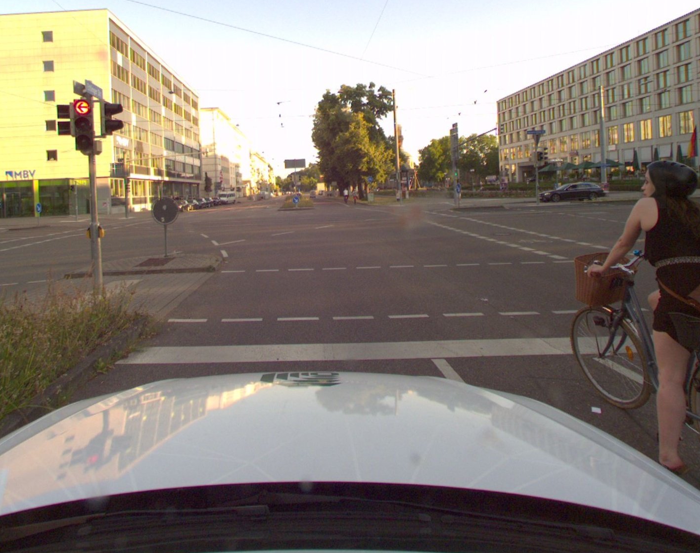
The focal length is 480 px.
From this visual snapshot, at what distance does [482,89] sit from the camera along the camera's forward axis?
2089 cm

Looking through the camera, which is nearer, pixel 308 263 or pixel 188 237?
pixel 308 263

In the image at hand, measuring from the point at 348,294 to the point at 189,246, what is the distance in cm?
875

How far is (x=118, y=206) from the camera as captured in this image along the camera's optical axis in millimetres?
53397

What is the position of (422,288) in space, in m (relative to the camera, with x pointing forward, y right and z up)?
(8.07, 1.11, -0.15)

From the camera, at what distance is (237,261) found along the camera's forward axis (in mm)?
11050

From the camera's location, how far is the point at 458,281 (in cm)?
861

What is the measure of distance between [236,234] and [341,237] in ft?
14.1

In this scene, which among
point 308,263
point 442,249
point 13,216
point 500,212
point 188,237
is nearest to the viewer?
point 308,263

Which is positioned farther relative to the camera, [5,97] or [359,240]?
[5,97]

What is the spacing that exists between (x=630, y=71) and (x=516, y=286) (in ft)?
287

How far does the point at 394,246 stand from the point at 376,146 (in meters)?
48.2

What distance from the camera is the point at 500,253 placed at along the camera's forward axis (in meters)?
12.0

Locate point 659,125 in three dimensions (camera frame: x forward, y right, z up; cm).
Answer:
(7371, 4495, 2210)

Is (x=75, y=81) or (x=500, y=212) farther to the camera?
(x=500, y=212)

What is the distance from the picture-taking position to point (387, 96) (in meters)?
63.8

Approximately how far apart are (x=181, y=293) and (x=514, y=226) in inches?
541

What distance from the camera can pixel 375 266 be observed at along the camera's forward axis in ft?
33.4

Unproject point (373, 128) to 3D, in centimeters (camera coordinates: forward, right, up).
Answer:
(6666, 323, 2059)

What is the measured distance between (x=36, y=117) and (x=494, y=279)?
56.4 metres

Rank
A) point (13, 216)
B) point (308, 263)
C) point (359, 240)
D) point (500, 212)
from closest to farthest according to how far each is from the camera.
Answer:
point (308, 263)
point (359, 240)
point (500, 212)
point (13, 216)

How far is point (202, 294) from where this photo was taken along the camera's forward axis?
7.54 m

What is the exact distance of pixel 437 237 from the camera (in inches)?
616
